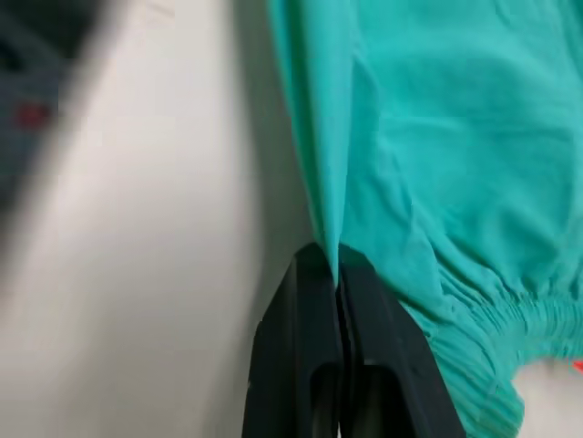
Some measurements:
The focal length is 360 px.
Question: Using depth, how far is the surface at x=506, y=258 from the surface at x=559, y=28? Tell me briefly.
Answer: Somewhere around 9.9 cm.

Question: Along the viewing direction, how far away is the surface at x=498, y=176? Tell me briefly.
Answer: Maybe 11.8 cm.

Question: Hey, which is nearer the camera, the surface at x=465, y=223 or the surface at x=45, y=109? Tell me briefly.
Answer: I'd say the surface at x=45, y=109.

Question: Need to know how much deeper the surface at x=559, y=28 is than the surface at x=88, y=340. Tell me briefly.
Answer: Roughly 6.0 cm farther from the camera.

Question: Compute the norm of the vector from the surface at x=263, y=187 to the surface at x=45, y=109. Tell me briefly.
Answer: Just about 5.9 cm.

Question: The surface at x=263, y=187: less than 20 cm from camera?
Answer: Yes

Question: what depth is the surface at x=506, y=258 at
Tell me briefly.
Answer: 11.5 cm or so.

